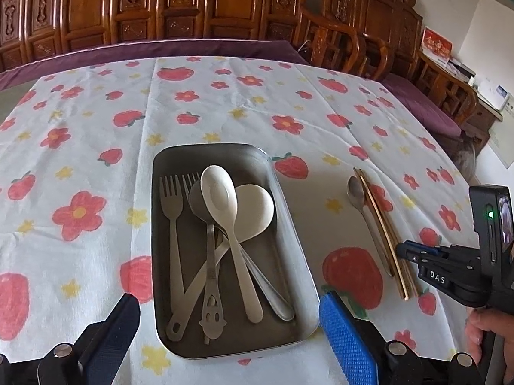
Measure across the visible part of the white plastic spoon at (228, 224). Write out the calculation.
Physical span ≈ 15.8 cm
Opposite edges: (210, 165), (259, 322)
Apparent span = √((259 - 210)² + (322 - 165)²) = 164 px
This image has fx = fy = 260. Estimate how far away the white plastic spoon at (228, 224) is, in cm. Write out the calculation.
Distance = focal length × physical span / apparent span = 260 × 15.8 / 164 = 25.0 cm
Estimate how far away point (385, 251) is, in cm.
28.8
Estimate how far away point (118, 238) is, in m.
0.259
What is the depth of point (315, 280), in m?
0.257
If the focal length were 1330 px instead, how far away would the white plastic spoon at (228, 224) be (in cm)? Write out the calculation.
Distance = focal length × physical span / apparent span = 1330 × 15.8 / 164 = 128.1 cm
